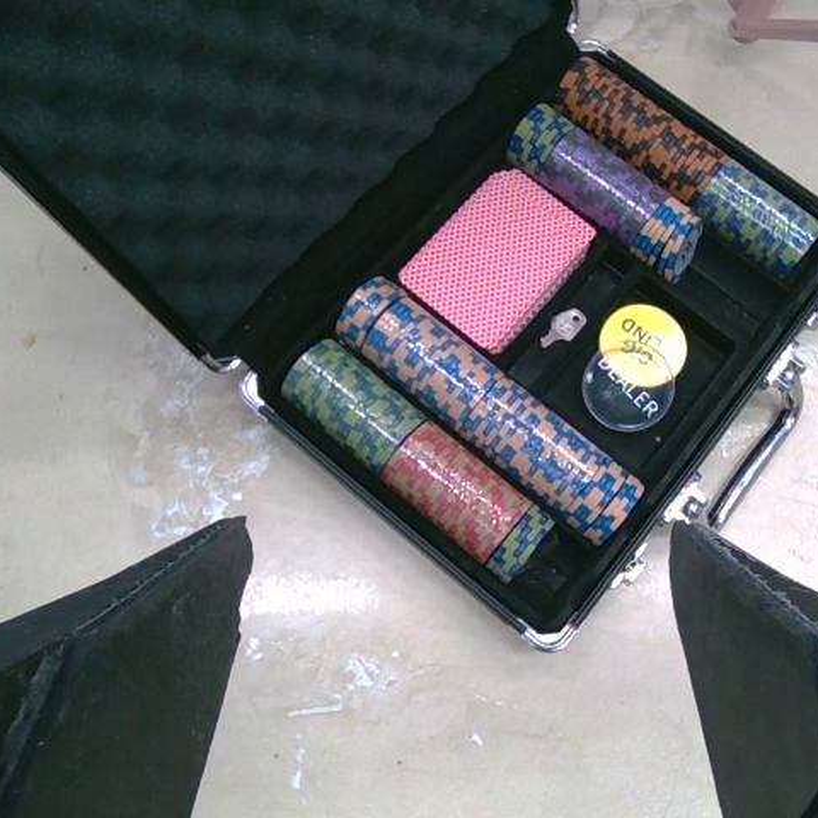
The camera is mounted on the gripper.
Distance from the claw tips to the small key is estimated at 11.2 in.
